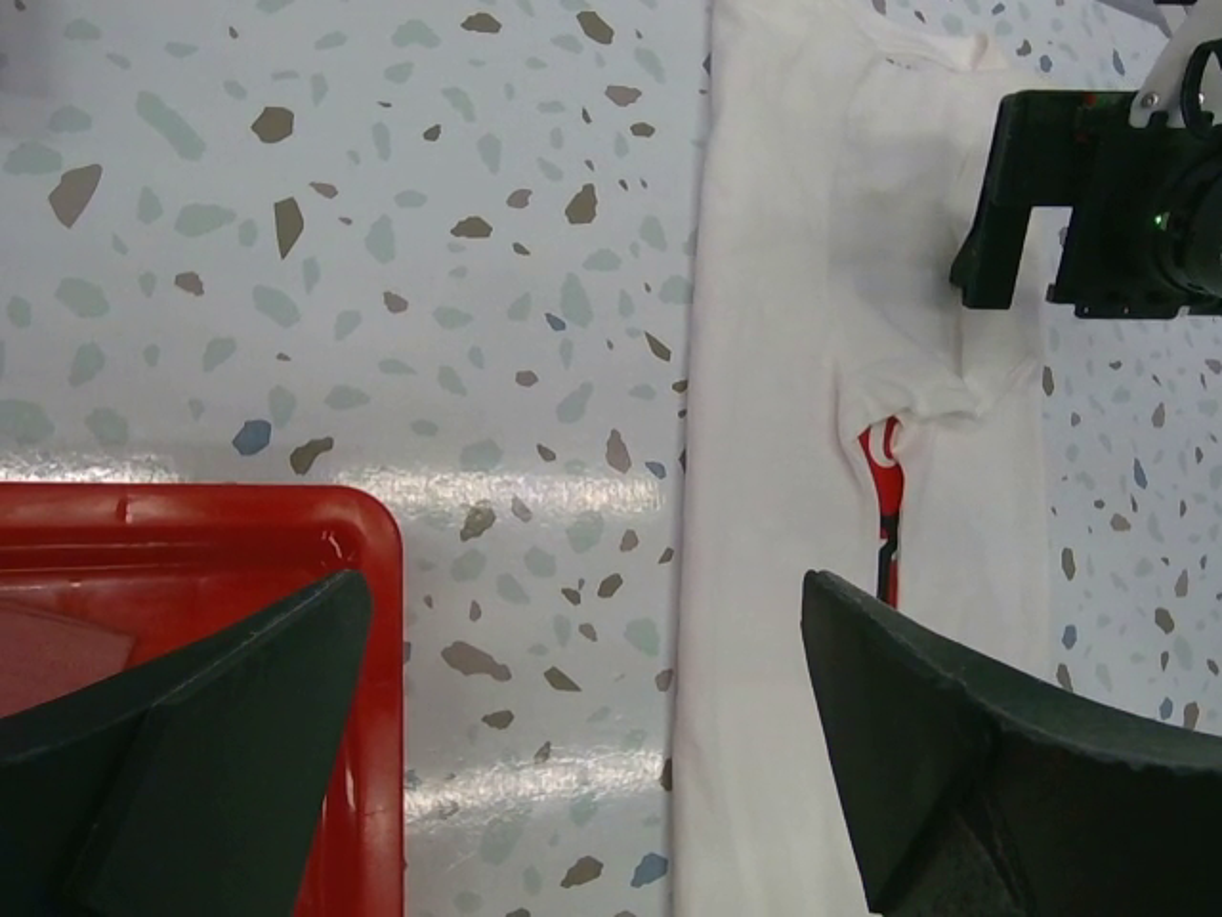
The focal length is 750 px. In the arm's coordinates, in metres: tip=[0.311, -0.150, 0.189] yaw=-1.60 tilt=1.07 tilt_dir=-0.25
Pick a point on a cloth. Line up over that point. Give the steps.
Cloth: pixel (842, 367)
Spot straight below the gripper: (435, 597)
Gap right in the image ≈ 0.215 m
Gap up in the image ≈ 0.127 m
Image right, in the arm's axes = (cos(yaw), sin(yaw)) = (cos(-1.60), sin(-1.60)) = (-0.029, -1.000)
Image up, in the arm's axes = (-sin(yaw), cos(yaw)) = (1.000, -0.029)
Move = gap right × image right + gap up × image up = 0.215 × (-0.029, -1.000) + 0.127 × (1.000, -0.029) = (0.121, -0.219) m
Target = tip + move = (0.311, -0.150) + (0.121, -0.219) = (0.432, -0.369) m
Length of the move = √(0.121² + (-0.219)²) = 0.250 m
Lined up before moving (within 0.02 m)? 0.250 ≥ 0.02, so no
